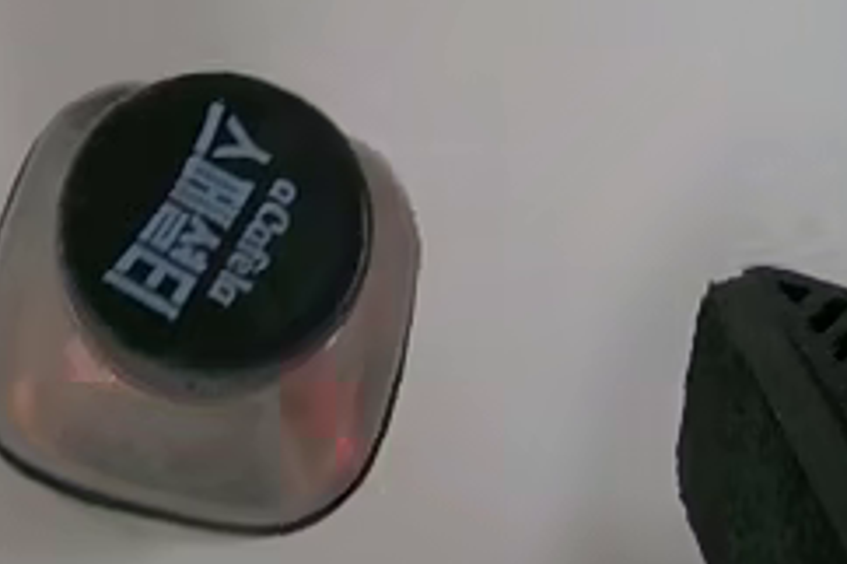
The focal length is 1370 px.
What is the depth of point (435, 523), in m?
0.317
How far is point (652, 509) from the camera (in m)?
0.323
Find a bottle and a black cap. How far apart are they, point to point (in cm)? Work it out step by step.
Bottle: pixel (176, 352), depth ~ 15.8 cm
Black cap: pixel (215, 194), depth ~ 16.3 cm
Difference in the image plane ~ 1.9 cm
Depth difference = 16.3 - 15.8 = 0.5 cm
Total distance = sqrt(difference in the image plane**2 + depth difference**2) = sqrt(1.9**2 + 0.5**2) = 2.0 cm
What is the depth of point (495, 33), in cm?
35.0
